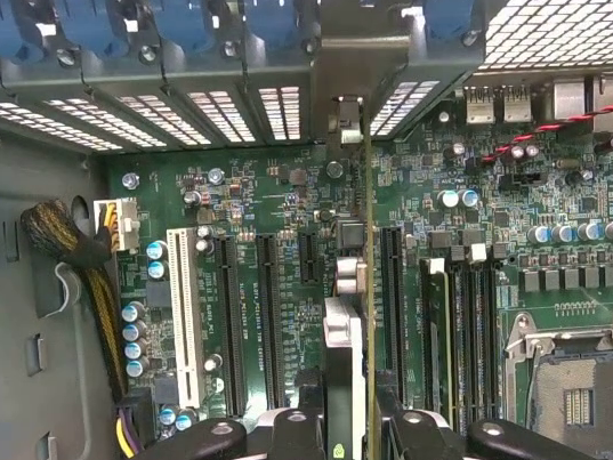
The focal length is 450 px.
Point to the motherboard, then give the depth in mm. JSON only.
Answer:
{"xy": [255, 194], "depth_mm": 224}

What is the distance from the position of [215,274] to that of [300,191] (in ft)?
0.194

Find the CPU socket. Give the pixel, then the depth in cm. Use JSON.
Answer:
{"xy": [579, 393], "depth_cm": 22.6}

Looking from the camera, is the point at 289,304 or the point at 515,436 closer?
the point at 515,436

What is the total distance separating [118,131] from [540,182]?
0.197 meters

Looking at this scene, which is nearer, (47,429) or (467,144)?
(47,429)

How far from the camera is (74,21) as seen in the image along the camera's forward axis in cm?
10.1

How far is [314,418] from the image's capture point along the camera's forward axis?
0.109 m

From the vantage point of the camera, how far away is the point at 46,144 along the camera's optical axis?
0.181 metres

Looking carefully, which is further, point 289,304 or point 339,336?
point 289,304

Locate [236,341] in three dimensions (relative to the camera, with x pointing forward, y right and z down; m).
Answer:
(0.224, -0.035, 0.056)

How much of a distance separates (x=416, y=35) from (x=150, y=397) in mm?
202

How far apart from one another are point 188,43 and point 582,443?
260 millimetres

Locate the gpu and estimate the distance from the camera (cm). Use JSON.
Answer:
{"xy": [341, 331], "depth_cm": 13.3}

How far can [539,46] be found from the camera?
0.534 feet

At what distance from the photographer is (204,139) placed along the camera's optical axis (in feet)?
0.658

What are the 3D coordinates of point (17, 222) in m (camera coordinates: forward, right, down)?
(0.163, -0.103, -0.003)

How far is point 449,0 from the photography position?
102mm

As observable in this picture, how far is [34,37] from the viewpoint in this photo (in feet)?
0.355

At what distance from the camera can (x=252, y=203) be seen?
0.224m
